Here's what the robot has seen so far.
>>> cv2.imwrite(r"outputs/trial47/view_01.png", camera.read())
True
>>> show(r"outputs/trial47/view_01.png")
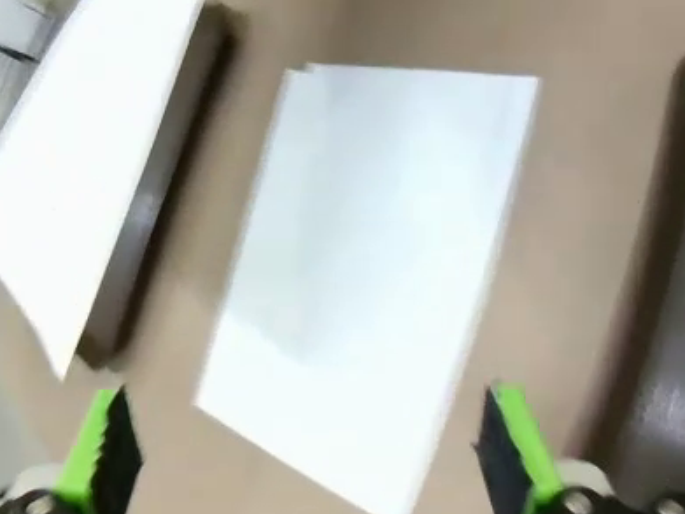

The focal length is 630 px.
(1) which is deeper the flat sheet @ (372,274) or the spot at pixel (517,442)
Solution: the flat sheet @ (372,274)
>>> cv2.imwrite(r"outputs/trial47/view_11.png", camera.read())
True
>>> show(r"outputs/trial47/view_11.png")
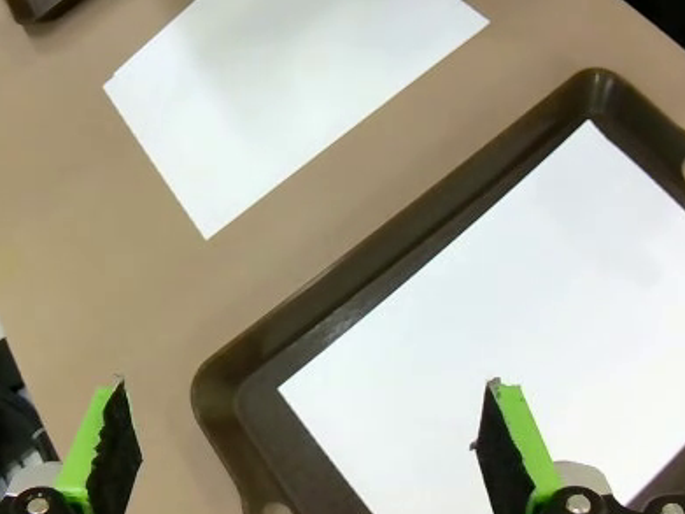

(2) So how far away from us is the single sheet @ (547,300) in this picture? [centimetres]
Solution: 40.9 cm
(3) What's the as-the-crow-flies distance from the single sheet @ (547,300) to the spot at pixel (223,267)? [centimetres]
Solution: 23.6 cm
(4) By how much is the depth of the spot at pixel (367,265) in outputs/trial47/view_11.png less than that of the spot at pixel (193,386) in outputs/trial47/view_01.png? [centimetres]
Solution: 9.3 cm
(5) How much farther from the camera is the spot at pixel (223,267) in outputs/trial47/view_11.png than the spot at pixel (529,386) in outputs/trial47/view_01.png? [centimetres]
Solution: 12.9 cm
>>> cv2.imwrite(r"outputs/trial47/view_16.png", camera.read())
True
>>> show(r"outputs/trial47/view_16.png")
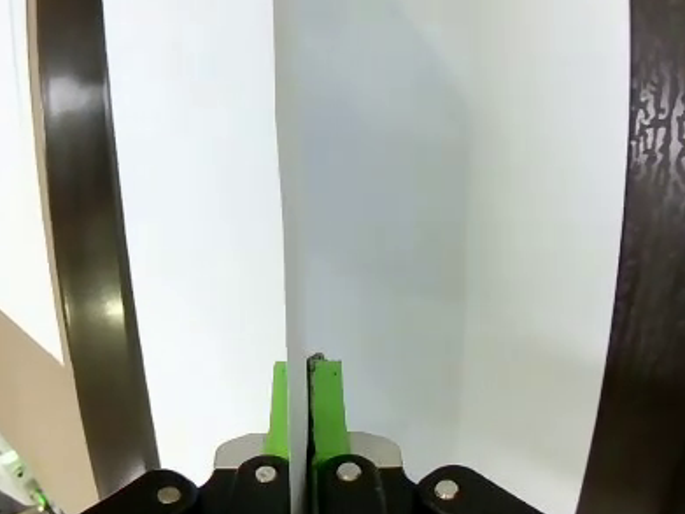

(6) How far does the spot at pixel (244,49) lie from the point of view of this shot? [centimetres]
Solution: 19.3 cm
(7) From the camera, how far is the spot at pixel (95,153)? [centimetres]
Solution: 27.1 cm
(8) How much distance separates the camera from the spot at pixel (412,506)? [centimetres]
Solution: 9.7 cm
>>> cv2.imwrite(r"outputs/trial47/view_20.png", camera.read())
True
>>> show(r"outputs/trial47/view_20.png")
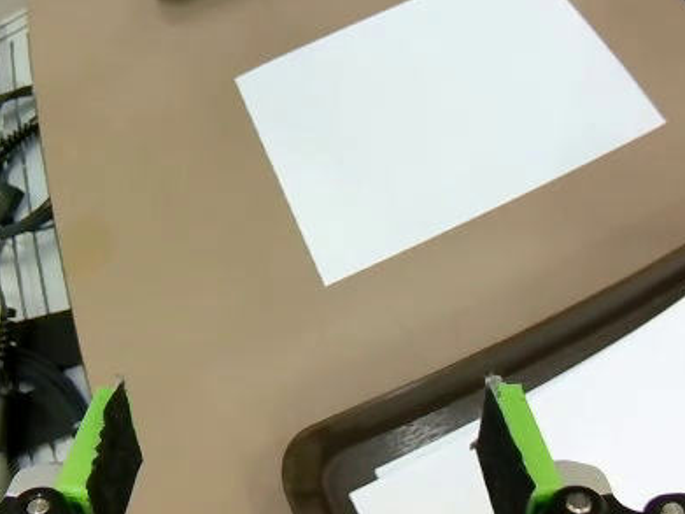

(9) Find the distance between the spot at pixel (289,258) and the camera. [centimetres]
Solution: 46.0 cm
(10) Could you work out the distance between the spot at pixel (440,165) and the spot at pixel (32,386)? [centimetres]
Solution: 46.3 cm
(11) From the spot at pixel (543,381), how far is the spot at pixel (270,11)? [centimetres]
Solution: 39.9 cm
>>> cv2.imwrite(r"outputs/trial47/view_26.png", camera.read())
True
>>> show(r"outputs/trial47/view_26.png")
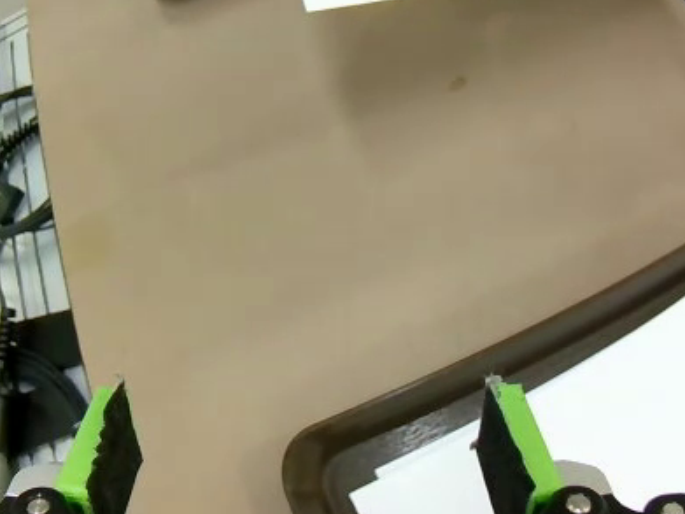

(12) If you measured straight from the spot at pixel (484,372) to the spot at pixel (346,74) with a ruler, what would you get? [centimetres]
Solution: 26.8 cm
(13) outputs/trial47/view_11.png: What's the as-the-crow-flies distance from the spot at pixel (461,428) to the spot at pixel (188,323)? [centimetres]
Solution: 21.2 cm
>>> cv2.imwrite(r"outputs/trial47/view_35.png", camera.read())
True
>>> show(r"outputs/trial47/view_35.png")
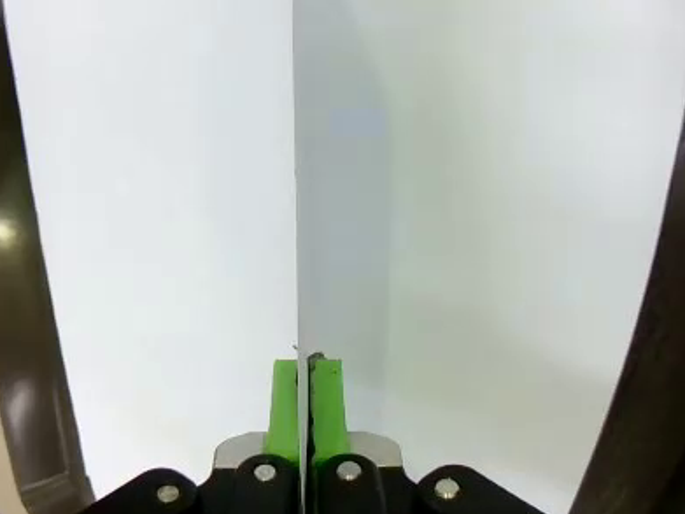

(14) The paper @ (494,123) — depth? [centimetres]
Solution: 13.3 cm
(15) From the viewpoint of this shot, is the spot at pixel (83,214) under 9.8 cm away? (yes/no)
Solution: no
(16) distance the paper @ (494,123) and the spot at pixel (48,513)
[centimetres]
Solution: 31.7 cm
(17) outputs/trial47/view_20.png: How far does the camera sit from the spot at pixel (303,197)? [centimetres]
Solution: 47.6 cm
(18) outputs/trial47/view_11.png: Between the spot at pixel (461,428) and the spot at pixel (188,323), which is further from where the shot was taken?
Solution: the spot at pixel (188,323)
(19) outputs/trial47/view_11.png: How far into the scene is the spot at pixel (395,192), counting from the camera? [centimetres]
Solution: 46.4 cm
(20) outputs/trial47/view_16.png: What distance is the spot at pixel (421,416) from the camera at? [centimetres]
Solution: 17.9 cm
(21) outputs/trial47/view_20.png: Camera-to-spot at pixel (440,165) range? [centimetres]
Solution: 46.7 cm
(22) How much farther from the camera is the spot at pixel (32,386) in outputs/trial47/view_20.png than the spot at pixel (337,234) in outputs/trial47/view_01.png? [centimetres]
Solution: 13.8 cm
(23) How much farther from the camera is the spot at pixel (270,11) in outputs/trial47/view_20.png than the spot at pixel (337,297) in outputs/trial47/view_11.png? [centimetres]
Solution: 11.9 cm
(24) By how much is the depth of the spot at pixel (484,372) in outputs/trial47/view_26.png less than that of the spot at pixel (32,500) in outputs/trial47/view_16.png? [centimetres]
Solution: 51.2 cm
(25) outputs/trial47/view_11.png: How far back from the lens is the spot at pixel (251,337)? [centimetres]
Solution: 42.2 cm
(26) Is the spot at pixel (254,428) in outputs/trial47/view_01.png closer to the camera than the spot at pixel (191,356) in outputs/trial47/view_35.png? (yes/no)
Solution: no
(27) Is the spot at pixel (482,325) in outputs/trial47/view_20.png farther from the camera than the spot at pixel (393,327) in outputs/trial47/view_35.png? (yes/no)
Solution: yes
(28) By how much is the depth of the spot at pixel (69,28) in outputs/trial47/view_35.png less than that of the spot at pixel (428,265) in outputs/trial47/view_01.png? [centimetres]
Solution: 20.1 cm
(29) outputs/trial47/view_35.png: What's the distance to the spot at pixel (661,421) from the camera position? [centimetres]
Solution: 13.0 cm
